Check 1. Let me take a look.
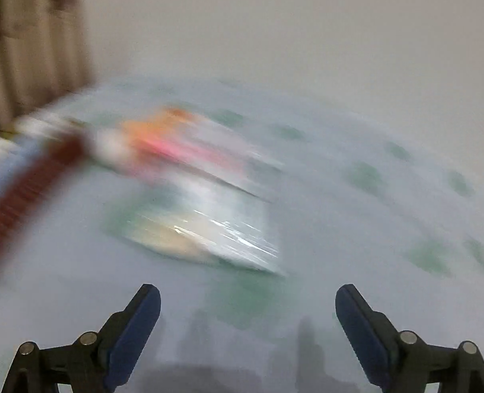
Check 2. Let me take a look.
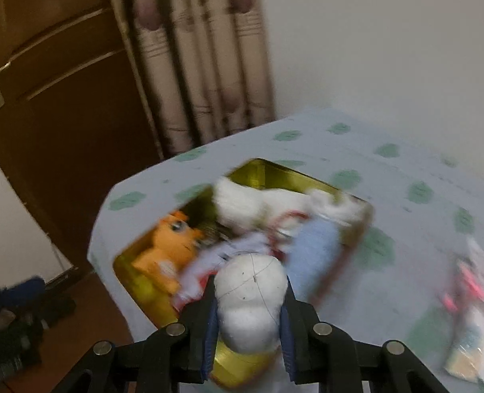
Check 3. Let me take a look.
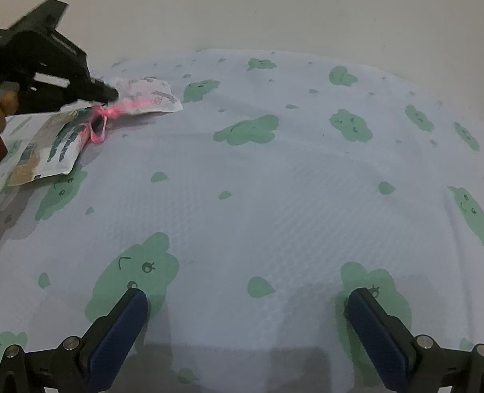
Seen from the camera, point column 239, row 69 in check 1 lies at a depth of 53.5 cm.
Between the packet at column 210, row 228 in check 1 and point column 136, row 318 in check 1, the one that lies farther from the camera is the packet at column 210, row 228 in check 1.
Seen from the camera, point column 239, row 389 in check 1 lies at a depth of 10.6 cm.
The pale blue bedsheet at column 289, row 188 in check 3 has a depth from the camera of 16.9 cm.
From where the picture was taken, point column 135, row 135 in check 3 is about 21.6 cm away.
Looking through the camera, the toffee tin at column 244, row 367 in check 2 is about 18.5 cm away.
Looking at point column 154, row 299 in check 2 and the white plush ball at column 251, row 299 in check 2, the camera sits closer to the white plush ball at column 251, row 299 in check 2.
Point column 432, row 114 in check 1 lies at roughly 38.9 cm from the camera.
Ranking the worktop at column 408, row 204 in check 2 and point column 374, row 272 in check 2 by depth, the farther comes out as the worktop at column 408, row 204 in check 2.
